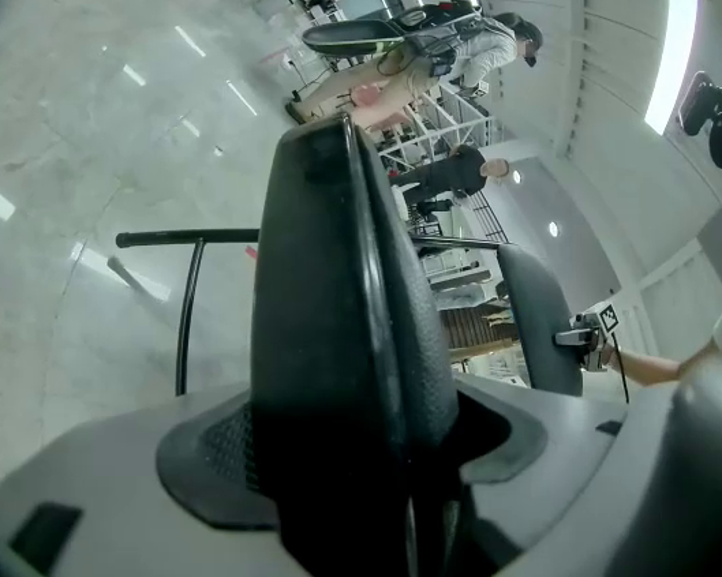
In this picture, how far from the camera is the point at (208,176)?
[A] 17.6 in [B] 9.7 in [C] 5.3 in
A
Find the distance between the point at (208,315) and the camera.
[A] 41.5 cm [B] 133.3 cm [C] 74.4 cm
A
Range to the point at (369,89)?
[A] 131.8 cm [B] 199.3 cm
B
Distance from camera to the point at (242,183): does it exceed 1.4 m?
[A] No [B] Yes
A
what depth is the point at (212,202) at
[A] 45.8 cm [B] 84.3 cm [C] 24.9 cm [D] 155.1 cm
A
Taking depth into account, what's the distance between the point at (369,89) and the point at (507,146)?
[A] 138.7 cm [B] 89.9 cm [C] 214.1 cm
C
